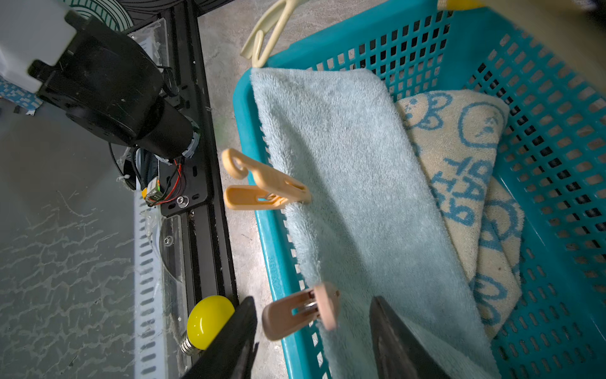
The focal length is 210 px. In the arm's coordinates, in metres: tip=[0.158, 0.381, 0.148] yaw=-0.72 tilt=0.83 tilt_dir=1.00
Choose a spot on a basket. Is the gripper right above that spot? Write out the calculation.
Basket: at (540, 165)
Spot straight below the gripper: (330, 288)
Offset right in the image ≈ 0.194 m
Offset up in the image ≈ 0.100 m
Image right, in the arm's axes = (cos(yaw), sin(yaw)) = (cos(-0.72), sin(-0.72)) = (0.752, -0.659)
Image up, in the arm's axes = (-sin(yaw), cos(yaw)) = (0.659, 0.752)
Move = offset right · image right + offset up · image up = 0.194 · (0.752, -0.659) + 0.100 · (0.659, 0.752) = (0.212, -0.053) m
Target = tip + move = (0.158, 0.381) + (0.212, -0.053) = (0.370, 0.328) m
Length of the move = √(0.212² + (-0.053)²) = 0.219 m
Lined up (within 0.02 m)? 0.219 ≥ 0.02, so no
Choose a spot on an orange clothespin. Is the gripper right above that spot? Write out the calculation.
Orange clothespin: at (262, 187)
Spot straight below the gripper: (330, 288)
Offset right in the image ≈ -0.022 m
Offset up in the image ≈ 0.050 m
Image right, in the arm's axes = (cos(yaw), sin(yaw)) = (cos(-0.72), sin(-0.72)) = (0.752, -0.659)
Image up, in the arm's axes = (-sin(yaw), cos(yaw)) = (0.659, 0.752)
Move = offset right · image right + offset up · image up = -0.022 · (0.752, -0.659) + 0.050 · (0.659, 0.752) = (0.016, 0.052) m
Target = tip + move = (0.158, 0.381) + (0.016, 0.052) = (0.174, 0.433) m
Length of the move = √(0.016² + 0.052²) = 0.054 m
Lined up (within 0.02 m)? 0.054 ≥ 0.02, so no
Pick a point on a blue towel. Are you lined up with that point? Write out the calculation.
Blue towel: at (344, 180)
Spot straight below the gripper: (330, 288)
Offset right in the image ≈ 0.019 m
Offset up in the image ≈ 0.080 m
Image right, in the arm's axes = (cos(yaw), sin(yaw)) = (cos(-0.72), sin(-0.72)) = (0.752, -0.659)
Image up, in the arm's axes = (-sin(yaw), cos(yaw)) = (0.659, 0.752)
Move = offset right · image right + offset up · image up = 0.019 · (0.752, -0.659) + 0.080 · (0.659, 0.752) = (0.067, 0.048) m
Target = tip + move = (0.158, 0.381) + (0.067, 0.048) = (0.225, 0.429) m
Length of the move = √(0.067² + 0.048²) = 0.082 m
Lined up (within 0.02 m)? 0.082 ≥ 0.02, so no
